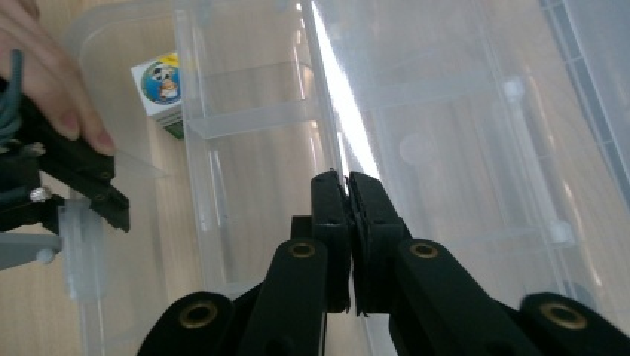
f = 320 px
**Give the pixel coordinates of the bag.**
I'd need a view that shows the bag, and this one doesn't.

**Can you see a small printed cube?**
yes

